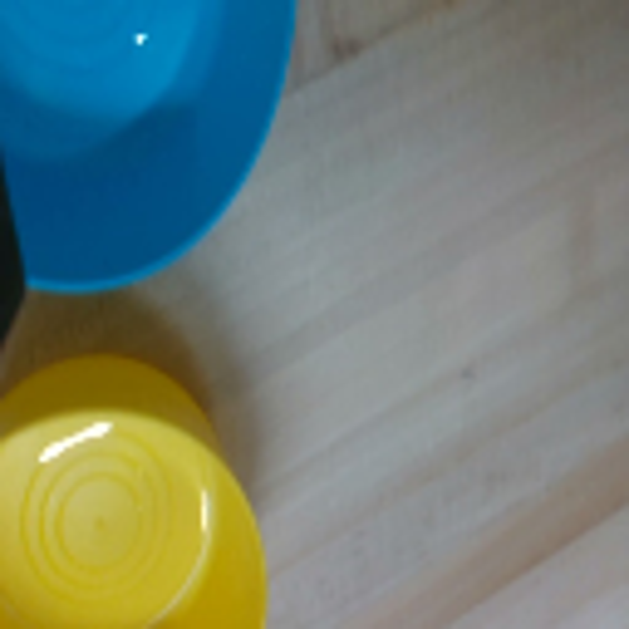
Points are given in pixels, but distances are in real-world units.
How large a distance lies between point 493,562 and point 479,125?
169 millimetres

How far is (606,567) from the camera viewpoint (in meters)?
0.341

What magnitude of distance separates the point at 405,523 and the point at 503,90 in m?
0.150

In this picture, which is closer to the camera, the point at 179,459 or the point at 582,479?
the point at 179,459

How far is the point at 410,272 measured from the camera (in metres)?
0.248

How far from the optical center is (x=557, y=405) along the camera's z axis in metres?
0.293

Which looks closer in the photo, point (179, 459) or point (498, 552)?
point (179, 459)

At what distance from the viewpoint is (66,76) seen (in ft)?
0.620

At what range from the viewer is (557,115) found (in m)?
0.247

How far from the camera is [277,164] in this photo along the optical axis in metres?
0.218

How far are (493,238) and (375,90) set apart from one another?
0.238 feet

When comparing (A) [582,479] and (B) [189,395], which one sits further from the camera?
(A) [582,479]

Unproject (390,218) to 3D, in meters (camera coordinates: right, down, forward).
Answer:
(0.030, -0.028, 0.238)

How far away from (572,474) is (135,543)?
0.214 metres

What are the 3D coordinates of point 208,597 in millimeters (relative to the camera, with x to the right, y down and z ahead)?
(-42, 83, 240)

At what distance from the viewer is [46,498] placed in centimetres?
22.1

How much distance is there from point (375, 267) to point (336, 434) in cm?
5.7

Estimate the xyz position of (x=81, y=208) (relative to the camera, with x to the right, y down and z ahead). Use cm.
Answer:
(-7.0, -2.4, 18.4)

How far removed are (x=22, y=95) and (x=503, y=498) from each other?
0.803ft

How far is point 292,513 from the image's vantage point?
0.867ft

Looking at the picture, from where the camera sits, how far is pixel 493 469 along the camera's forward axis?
0.293m
